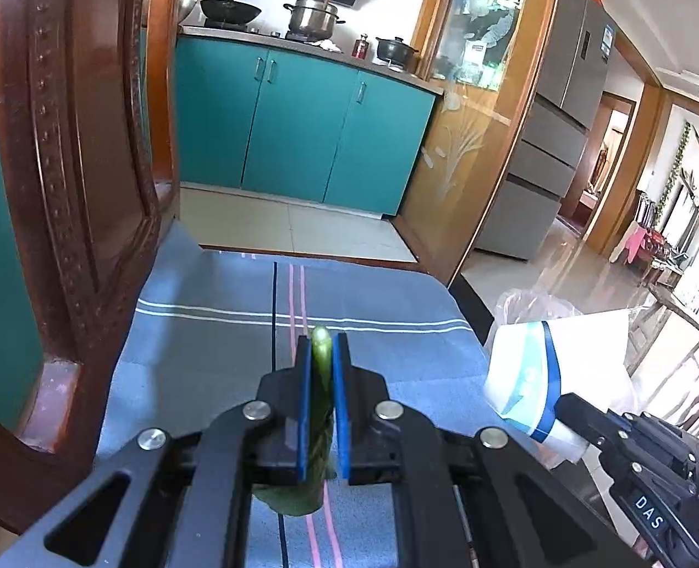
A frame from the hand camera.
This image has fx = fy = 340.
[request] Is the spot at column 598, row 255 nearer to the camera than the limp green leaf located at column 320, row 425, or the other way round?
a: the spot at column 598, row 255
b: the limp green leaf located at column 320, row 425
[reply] b
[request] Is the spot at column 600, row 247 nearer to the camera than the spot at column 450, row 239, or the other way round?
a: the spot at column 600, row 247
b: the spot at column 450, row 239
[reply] b
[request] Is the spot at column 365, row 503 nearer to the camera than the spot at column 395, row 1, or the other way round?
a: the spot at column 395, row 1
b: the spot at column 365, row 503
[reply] b
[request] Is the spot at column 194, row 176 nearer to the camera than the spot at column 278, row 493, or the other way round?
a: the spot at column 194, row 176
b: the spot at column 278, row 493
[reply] b
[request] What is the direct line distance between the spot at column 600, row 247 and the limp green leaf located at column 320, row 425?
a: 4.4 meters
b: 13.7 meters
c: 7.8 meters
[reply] a
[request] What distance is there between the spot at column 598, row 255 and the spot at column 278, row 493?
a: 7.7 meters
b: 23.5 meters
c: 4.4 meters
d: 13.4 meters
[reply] c
